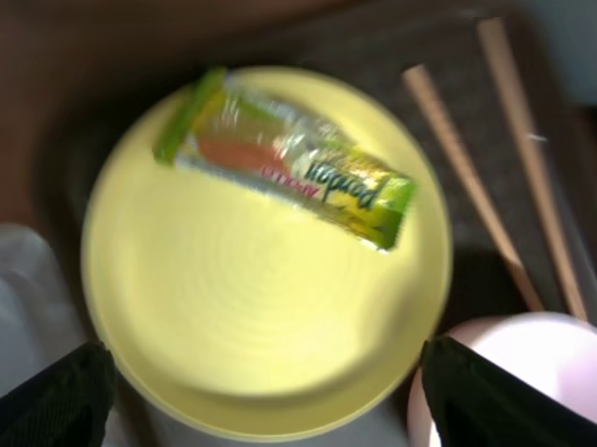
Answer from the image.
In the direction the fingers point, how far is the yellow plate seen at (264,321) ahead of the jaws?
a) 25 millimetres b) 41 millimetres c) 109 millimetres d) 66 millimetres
c
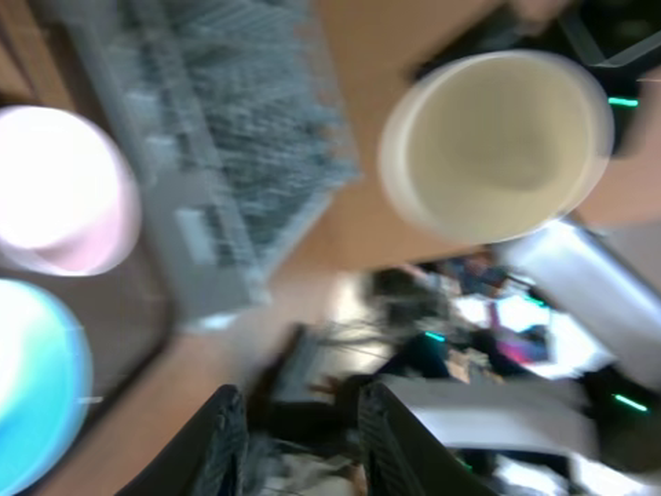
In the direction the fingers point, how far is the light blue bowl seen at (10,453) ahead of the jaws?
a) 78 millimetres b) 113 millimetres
b
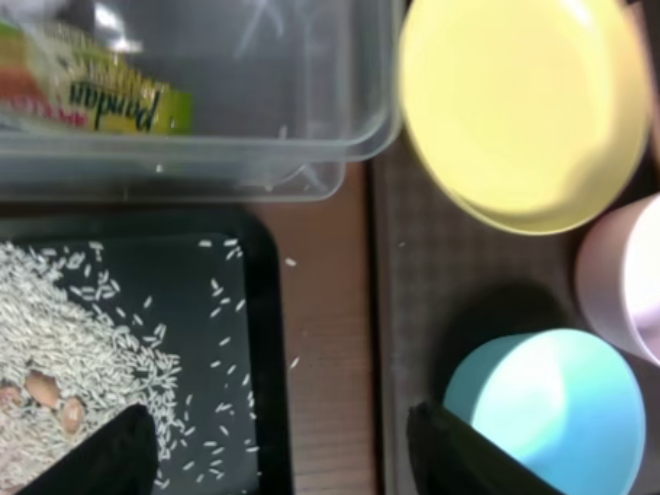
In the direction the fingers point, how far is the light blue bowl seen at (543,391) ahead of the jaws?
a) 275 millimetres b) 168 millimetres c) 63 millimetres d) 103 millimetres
b
